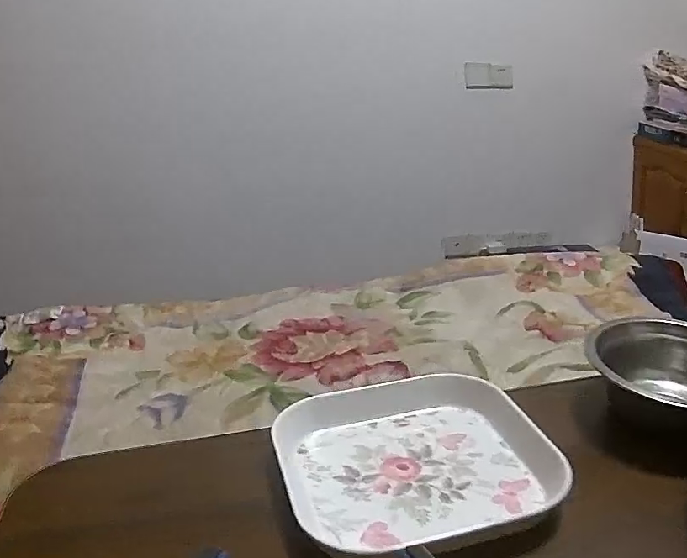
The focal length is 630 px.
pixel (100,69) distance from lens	176 centimeters
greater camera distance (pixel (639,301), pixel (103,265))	pixel (103,265)
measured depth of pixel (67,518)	32 centimeters
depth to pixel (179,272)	200 centimeters
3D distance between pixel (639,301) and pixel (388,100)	106 centimeters
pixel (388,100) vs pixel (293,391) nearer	pixel (293,391)
